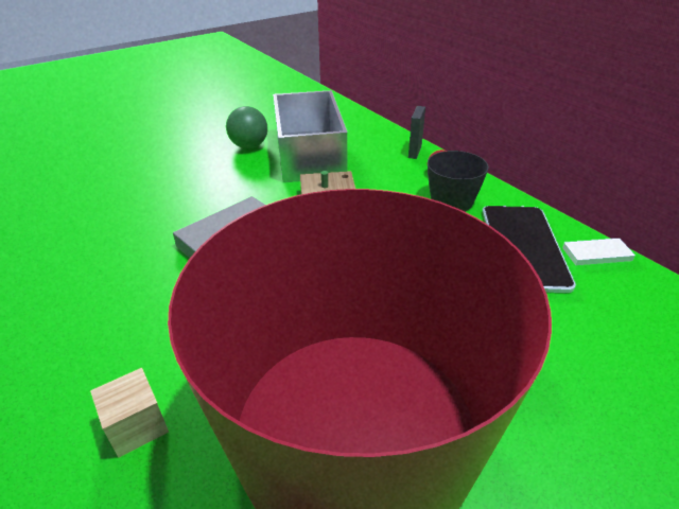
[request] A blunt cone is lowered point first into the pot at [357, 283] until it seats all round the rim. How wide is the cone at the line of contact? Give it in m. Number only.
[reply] 0.225
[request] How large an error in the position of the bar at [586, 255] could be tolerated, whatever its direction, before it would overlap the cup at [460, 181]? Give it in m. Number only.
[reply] 0.122
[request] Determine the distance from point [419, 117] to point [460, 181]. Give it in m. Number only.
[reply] 0.169
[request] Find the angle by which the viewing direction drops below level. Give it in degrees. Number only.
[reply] 38
